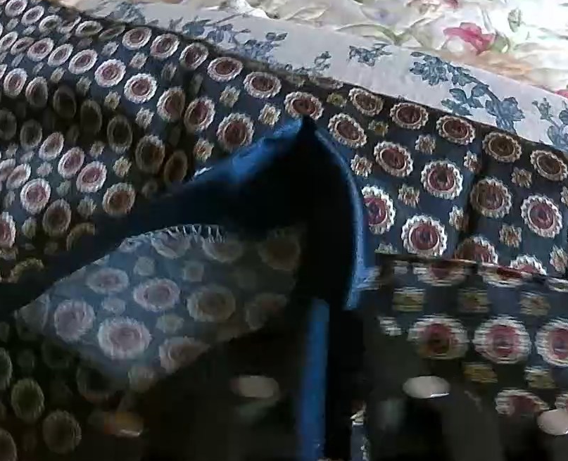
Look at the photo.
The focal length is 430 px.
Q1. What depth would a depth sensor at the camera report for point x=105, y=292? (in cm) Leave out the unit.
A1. 15.6

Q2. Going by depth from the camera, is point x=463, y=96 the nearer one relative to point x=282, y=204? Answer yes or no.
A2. No.

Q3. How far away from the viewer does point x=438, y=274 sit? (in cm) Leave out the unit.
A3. 15.0

